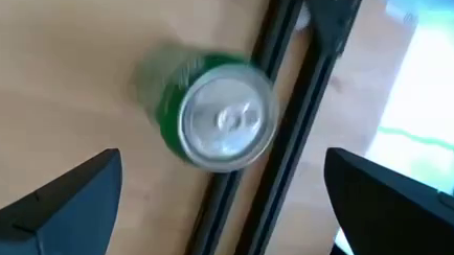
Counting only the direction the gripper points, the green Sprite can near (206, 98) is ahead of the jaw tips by 64 mm.
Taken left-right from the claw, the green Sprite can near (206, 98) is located 4 mm to the left.
